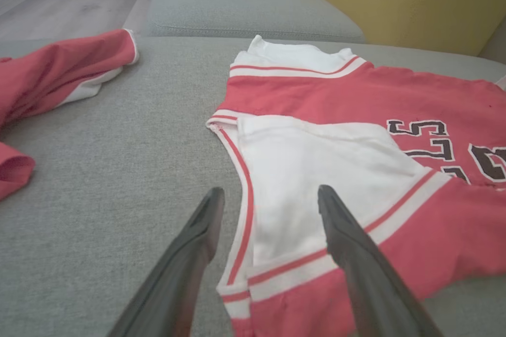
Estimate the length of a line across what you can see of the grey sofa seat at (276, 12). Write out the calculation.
Physical size ~ 50.9 cm
Edge pixels: (149, 9), (346, 15)
Apparent size = sqrt((346 - 149)**2 + (15 - 9)**2) = 197 px
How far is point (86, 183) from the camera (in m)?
0.150
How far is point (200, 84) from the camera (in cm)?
23.6
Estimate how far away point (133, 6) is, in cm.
158.2
